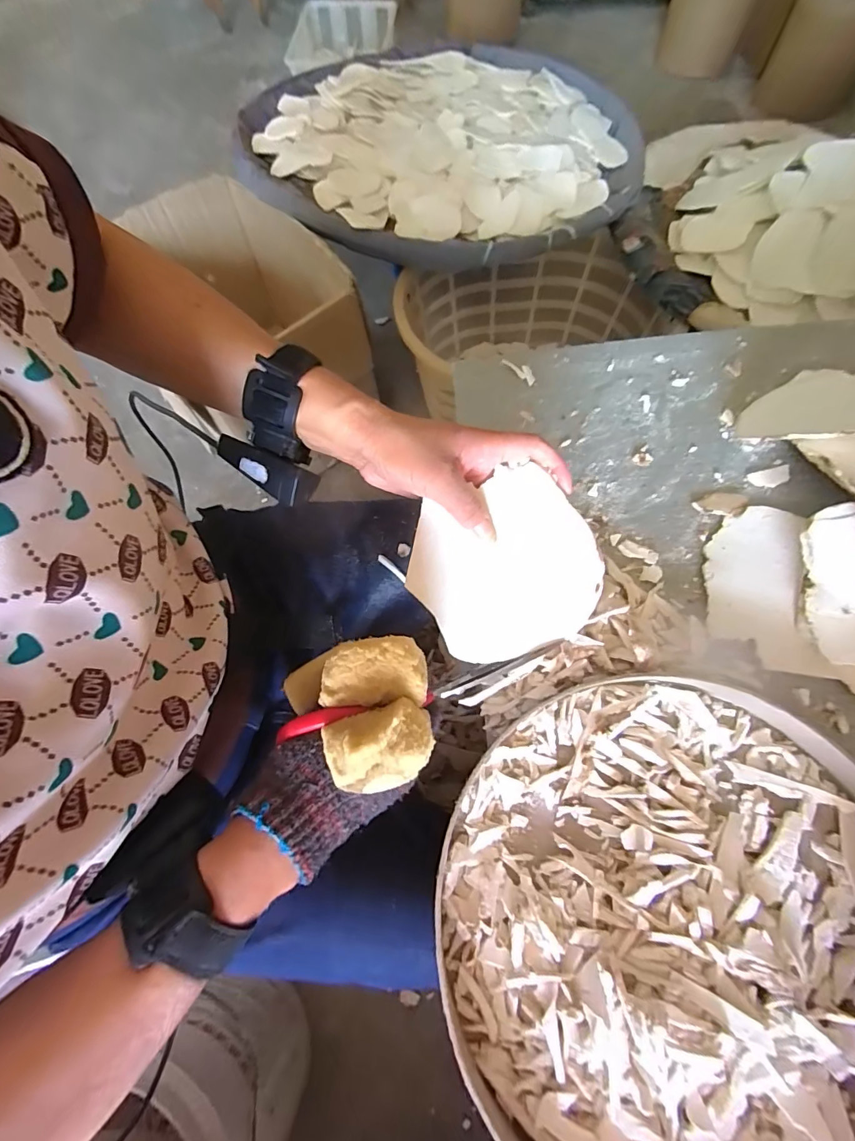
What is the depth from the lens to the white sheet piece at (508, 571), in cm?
31.2
